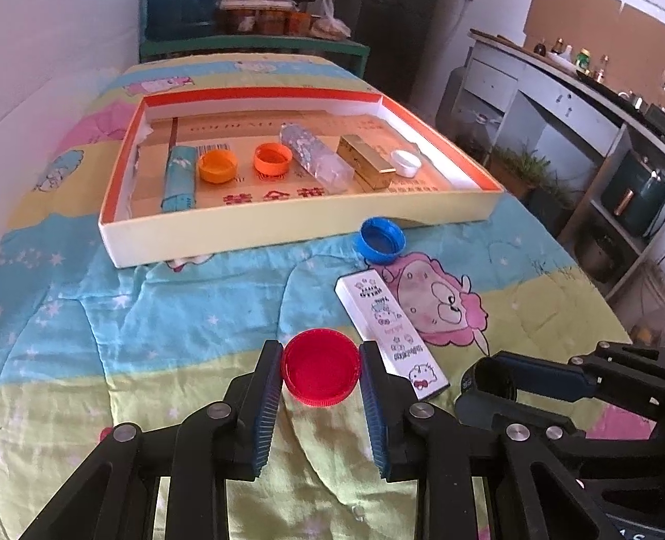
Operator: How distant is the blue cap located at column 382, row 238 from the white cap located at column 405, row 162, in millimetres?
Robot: Approx. 120 millimetres.
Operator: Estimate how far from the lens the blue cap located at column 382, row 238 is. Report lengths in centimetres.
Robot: Approx. 20.9 centimetres.
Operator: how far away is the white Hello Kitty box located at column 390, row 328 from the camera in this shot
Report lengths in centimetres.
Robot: Approx. 15.4 centimetres.
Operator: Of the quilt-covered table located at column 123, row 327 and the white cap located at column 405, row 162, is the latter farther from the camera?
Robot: Yes.
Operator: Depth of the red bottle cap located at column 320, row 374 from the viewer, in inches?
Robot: Approx. 4.7 inches.
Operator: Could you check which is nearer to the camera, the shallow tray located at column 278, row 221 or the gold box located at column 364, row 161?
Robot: The shallow tray.
